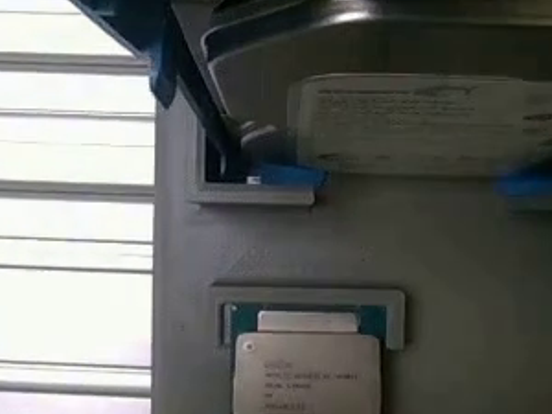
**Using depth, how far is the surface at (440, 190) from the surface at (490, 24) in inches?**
approx. 5.7 inches

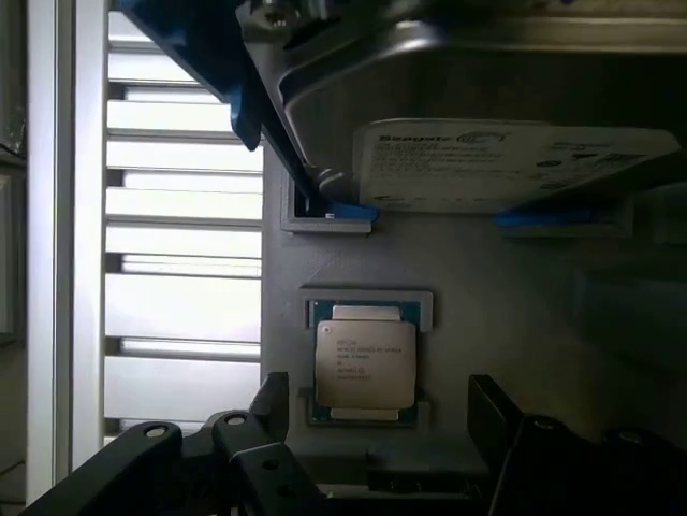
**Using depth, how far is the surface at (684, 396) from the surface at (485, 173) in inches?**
approx. 6.4 inches

